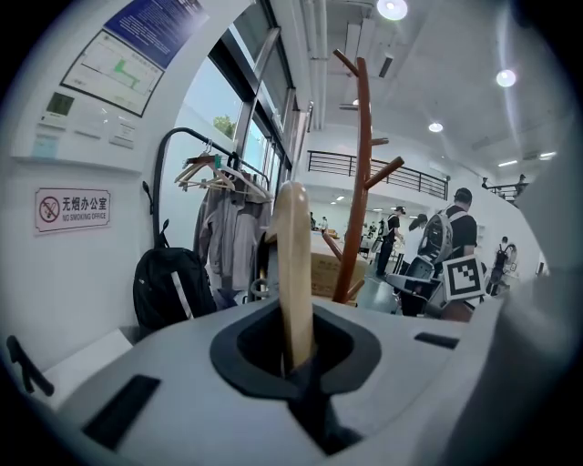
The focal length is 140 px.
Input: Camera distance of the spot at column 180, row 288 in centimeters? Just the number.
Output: 41.2
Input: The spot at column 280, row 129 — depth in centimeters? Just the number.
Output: 209.1
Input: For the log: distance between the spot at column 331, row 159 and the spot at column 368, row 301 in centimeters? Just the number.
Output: 476.6
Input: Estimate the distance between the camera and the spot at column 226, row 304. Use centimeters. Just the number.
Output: 119.4
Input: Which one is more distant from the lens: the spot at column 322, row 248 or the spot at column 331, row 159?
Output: spot at column 331, row 159
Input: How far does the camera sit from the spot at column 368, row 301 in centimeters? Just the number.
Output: 199.4
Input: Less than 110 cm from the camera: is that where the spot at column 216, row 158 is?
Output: Yes
